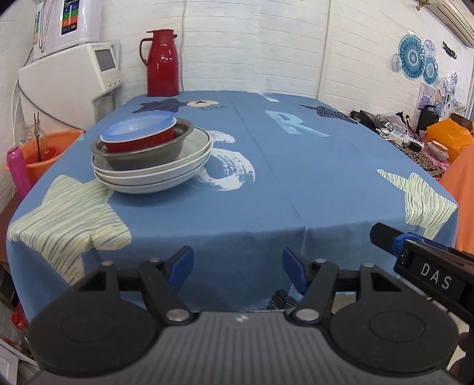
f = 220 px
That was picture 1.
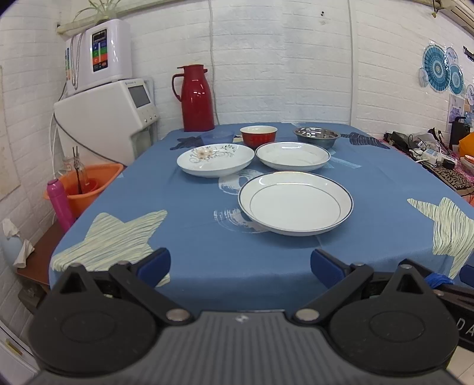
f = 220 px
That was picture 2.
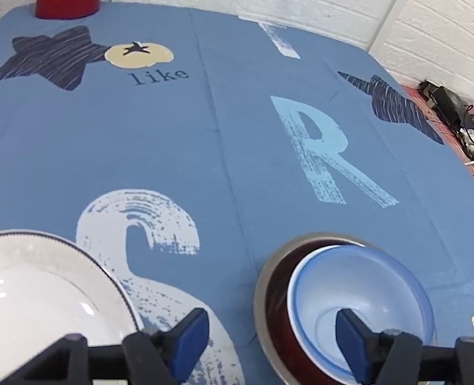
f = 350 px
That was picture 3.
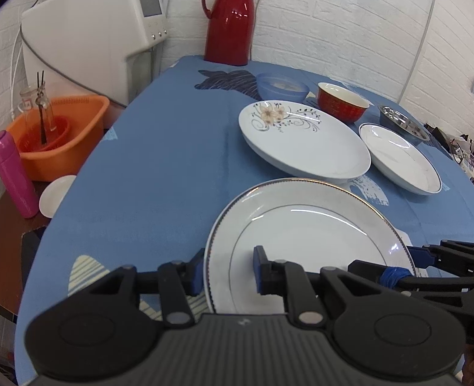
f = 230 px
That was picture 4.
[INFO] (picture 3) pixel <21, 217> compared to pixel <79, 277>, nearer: pixel <79, 277>
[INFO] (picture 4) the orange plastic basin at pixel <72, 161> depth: 15.4 in
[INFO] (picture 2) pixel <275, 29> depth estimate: 31.2 in
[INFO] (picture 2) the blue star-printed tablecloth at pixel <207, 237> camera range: 12.0 in
